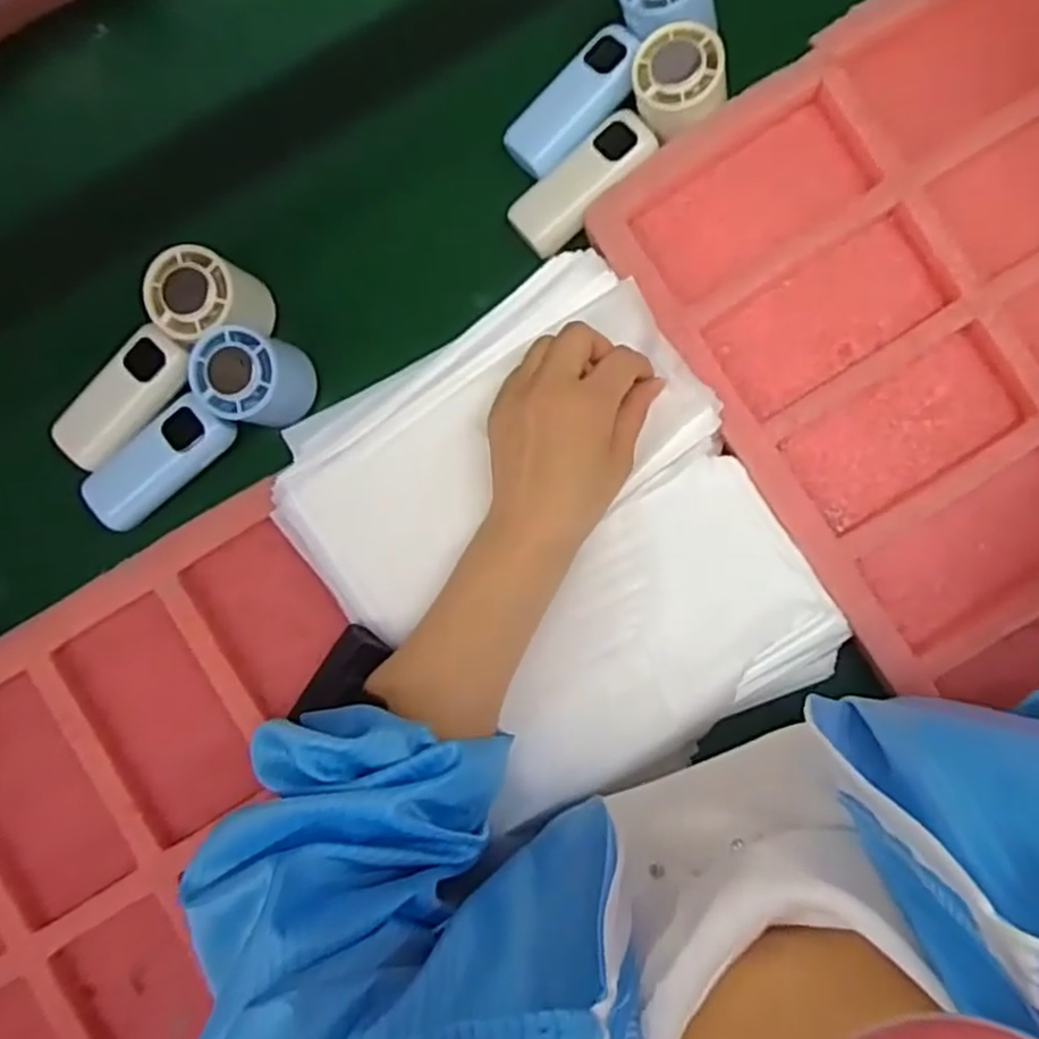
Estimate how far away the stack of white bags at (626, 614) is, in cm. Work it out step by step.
Endpoints: (424, 357), (689, 762)
Real span ≈ 28.3 cm
Span in the image = √((689 - 424)² + (762 - 357)²) = 484 px
Focal length ≈ 740 px
Distance = focal length × real span / span in the image = 740 × 28.3 / 484 = 43.3 cm
